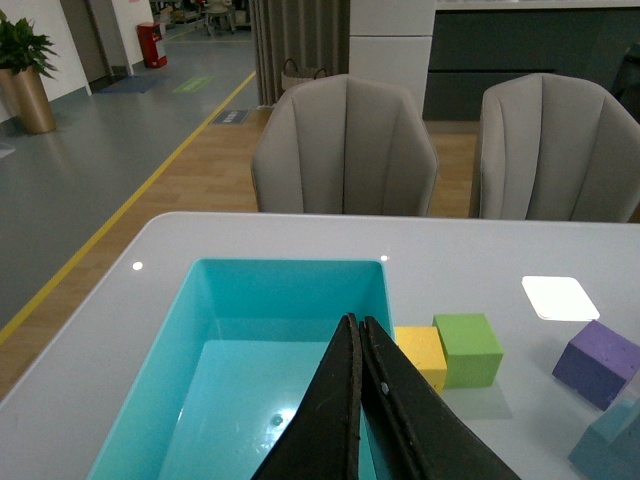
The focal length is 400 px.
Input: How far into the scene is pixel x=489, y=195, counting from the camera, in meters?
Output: About 0.903 m.
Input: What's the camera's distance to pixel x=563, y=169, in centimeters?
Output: About 91.4 cm.
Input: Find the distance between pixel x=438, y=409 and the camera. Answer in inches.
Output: About 2.6 in.
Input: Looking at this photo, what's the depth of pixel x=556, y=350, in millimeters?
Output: About 513 mm.
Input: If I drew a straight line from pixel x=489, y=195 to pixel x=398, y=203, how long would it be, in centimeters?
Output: About 20.5 cm.
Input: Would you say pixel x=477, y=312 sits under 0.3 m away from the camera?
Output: Nope.
